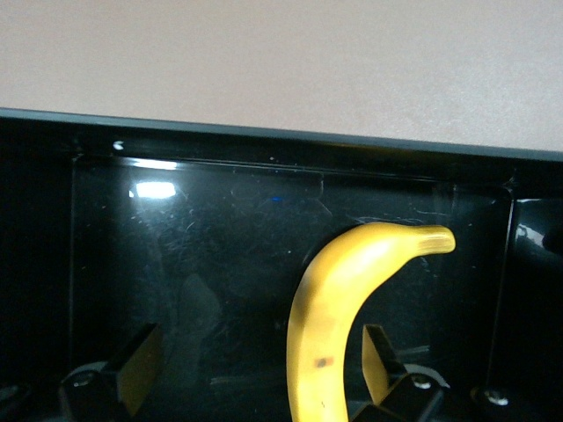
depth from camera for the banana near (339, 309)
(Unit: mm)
About 199 mm
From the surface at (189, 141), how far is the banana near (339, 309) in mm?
About 124 mm
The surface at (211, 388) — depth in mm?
About 243 mm
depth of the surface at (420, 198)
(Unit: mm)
About 231 mm
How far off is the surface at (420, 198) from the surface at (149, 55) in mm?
About 205 mm
